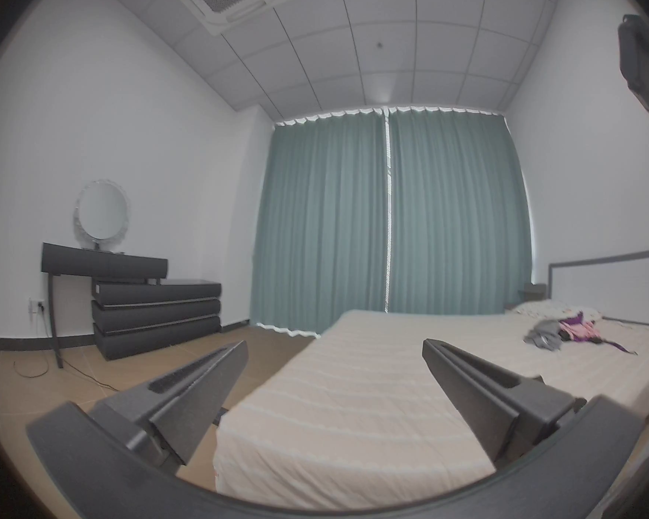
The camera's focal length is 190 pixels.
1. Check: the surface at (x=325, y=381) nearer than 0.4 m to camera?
No.
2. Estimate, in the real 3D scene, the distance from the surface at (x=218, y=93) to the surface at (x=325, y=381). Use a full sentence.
The real-world distance between the surface at (x=218, y=93) and the surface at (x=325, y=381) is approximately 310.0 cm.
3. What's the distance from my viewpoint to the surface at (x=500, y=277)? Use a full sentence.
Measured from the camera, the surface at (x=500, y=277) is 154.5 cm away.
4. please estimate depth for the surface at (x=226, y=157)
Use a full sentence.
The camera sees the surface at (x=226, y=157) at a depth of 209.7 cm.
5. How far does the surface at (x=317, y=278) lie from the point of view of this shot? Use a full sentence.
The camera sees the surface at (x=317, y=278) at a depth of 211.4 cm.
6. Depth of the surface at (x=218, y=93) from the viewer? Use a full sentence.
The range from the camera to the surface at (x=218, y=93) is 178.2 cm.
